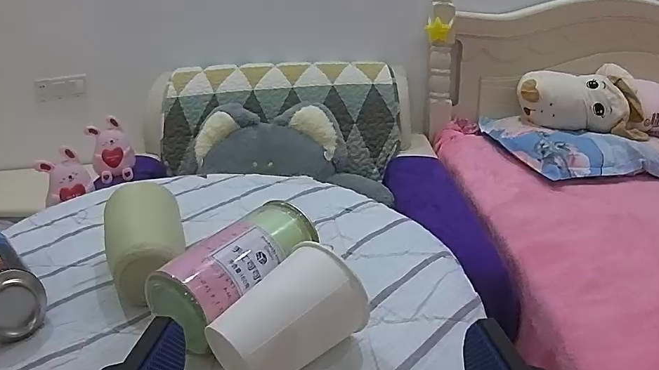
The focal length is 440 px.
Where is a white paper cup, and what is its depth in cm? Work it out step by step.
Position in the image: (312, 302)
Edges: (257, 285), (320, 355)
Size in pixels = √((320 − 257)² + (355 − 285)²) = 94 px
Actual size ≈ 5.6 cm
Distance = focal length × actual size ÷ size in pixels = 440 × 5.6 ÷ 94 = 26.2 cm
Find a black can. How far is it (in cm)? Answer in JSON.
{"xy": [8, 295], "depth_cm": 26.4}
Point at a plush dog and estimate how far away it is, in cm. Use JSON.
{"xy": [617, 102], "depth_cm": 99.8}
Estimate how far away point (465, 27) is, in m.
1.143
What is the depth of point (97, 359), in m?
0.271
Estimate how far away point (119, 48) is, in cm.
123.5
